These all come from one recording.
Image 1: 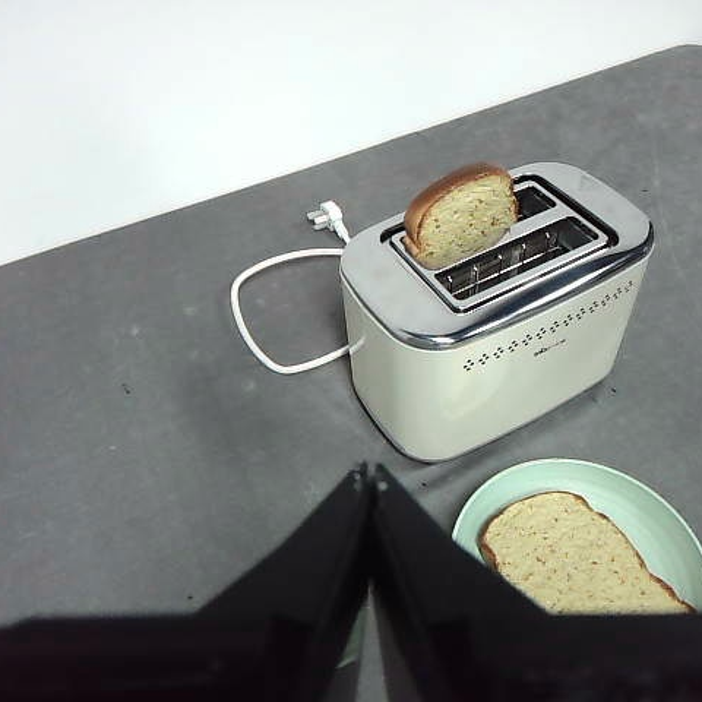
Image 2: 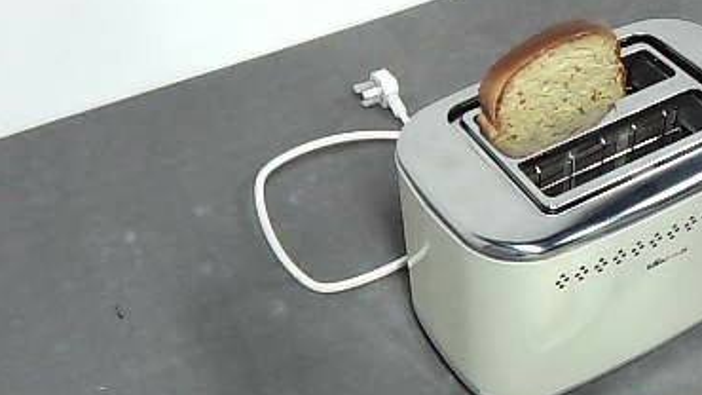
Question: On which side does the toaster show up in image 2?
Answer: right

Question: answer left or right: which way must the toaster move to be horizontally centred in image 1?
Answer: left

